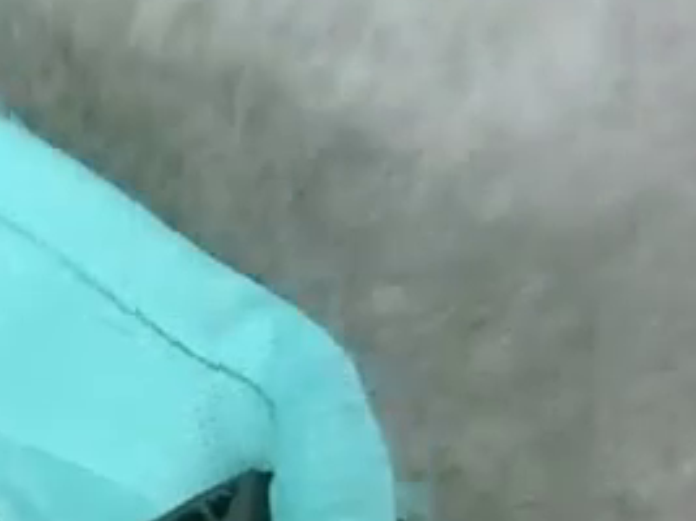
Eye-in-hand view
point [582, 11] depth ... 24cm
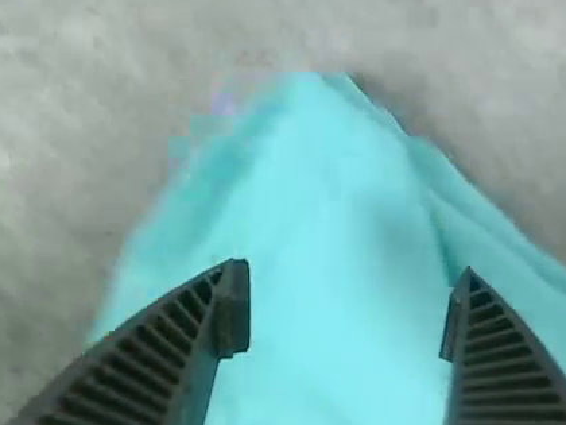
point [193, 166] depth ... 23cm
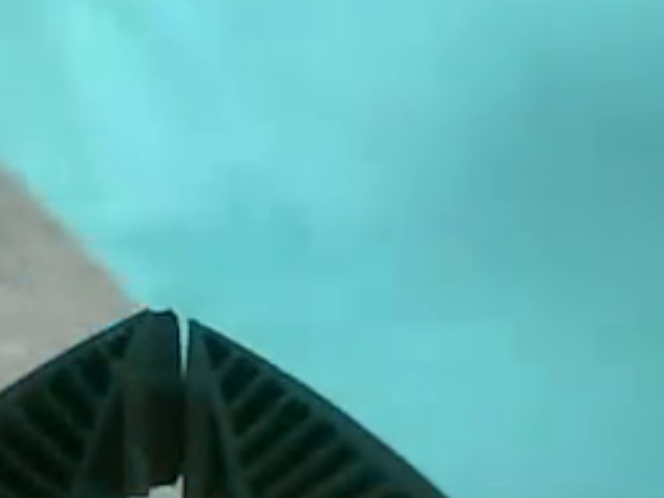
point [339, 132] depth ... 20cm
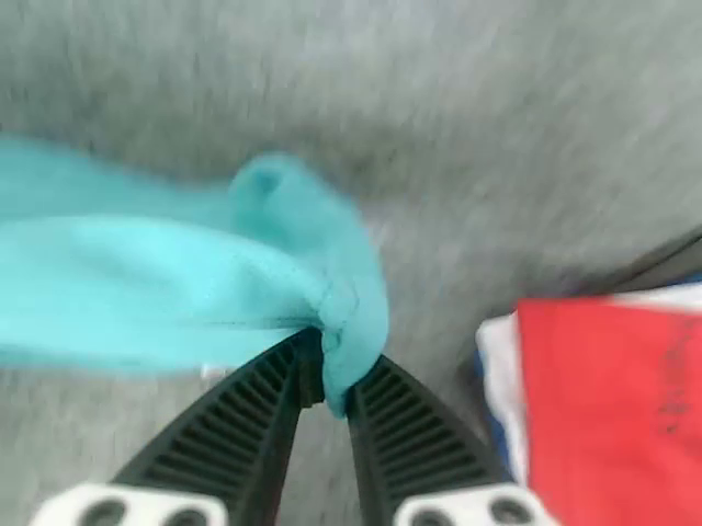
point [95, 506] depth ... 7cm
